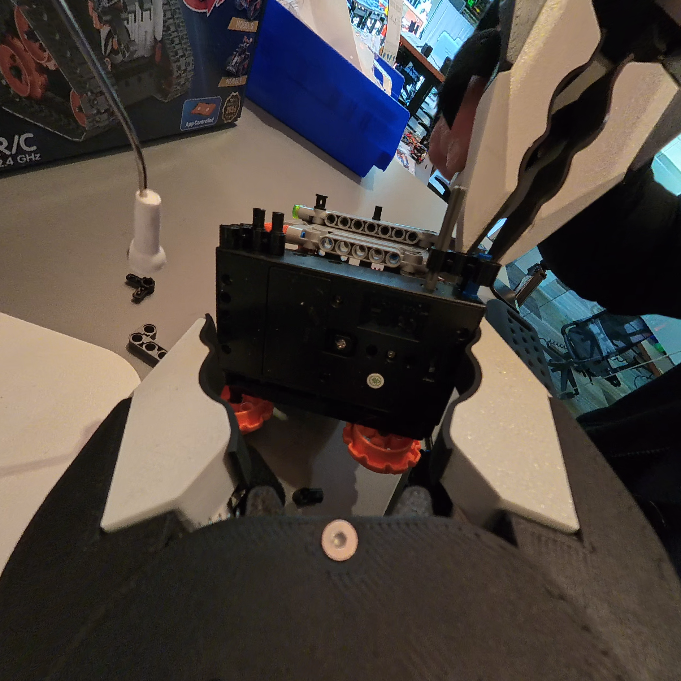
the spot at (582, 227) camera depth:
10.5 in
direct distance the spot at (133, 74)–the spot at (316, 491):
11.7 in
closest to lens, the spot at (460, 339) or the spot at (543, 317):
the spot at (460, 339)
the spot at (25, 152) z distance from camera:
6.8 in
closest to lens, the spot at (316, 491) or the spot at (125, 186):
the spot at (316, 491)
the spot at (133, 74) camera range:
7.8 in
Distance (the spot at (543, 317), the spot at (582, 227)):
138.0 in
